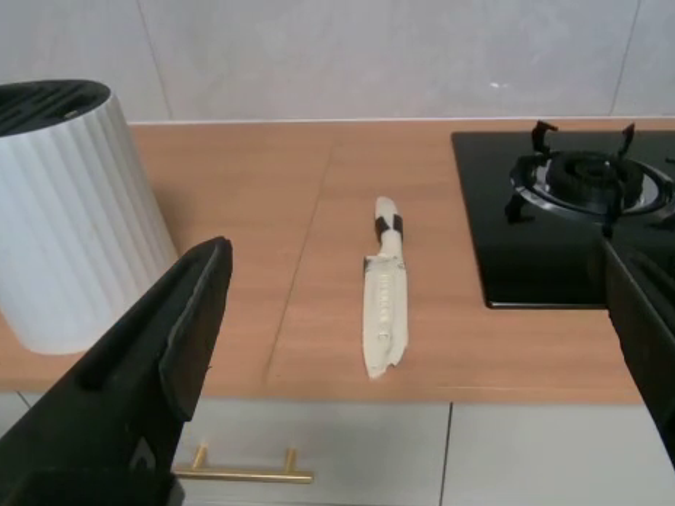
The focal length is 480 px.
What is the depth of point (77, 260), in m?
0.387
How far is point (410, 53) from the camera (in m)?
0.822
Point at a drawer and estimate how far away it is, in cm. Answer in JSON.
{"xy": [374, 431], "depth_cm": 47.2}
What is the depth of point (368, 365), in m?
0.406
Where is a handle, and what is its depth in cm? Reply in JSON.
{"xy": [300, 474], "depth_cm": 48.6}
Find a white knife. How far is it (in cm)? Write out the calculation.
Pixel: (384, 266)
Edge pixels: (365, 287), (406, 287)
Apparent span = 406 - 365 = 41 px
Physical span: about 4.0 cm
Depth = focal length * physical span / apparent span = 480 * 4.0 / 41 = 46.8 cm
